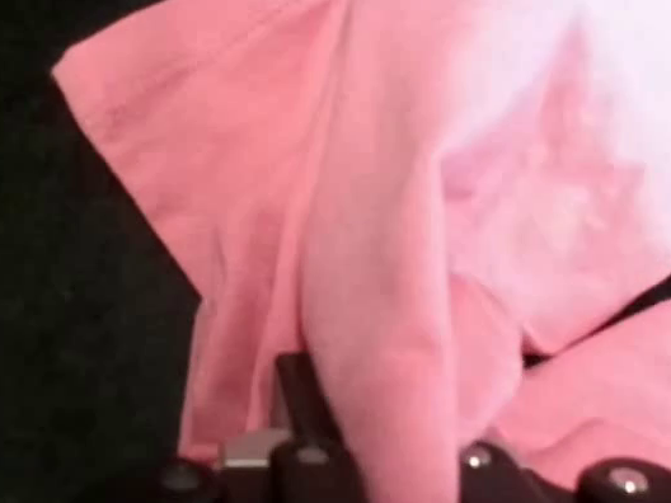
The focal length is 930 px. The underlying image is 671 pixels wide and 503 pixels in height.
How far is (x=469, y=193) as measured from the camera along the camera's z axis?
18.2 cm

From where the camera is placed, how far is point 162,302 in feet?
0.68

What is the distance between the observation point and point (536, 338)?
0.20m

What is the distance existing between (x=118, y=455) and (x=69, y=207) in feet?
0.19

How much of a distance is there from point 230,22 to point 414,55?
0.06 metres

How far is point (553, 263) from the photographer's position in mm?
198

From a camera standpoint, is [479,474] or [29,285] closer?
[479,474]

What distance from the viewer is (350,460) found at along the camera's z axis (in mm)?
129

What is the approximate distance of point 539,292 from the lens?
0.20 m

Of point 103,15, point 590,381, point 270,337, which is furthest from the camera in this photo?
point 103,15

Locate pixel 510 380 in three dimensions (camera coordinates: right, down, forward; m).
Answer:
(0.031, 0.024, 0.179)

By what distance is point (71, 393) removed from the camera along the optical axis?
0.20 meters

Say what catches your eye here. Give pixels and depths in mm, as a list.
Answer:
- pink cloth [535,107]: 186 mm

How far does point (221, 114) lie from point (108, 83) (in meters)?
0.03

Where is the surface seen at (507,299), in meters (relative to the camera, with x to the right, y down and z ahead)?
(0.033, 0.010, 0.193)

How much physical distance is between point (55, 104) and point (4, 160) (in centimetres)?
1.8

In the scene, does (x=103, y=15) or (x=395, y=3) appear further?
(x=103, y=15)

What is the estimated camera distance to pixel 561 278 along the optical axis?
19.9 cm
